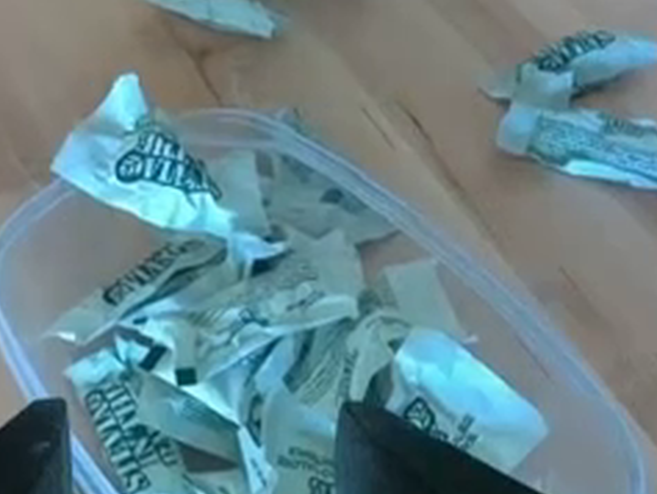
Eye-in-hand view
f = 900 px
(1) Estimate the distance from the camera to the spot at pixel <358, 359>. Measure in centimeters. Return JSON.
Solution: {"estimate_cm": 19.9}
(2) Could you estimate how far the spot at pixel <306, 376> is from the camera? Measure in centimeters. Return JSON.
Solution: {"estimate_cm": 20.5}
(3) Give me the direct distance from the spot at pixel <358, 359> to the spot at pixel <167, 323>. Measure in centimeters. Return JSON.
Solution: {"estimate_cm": 4.7}
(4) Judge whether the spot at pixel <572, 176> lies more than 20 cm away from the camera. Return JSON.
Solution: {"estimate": true}
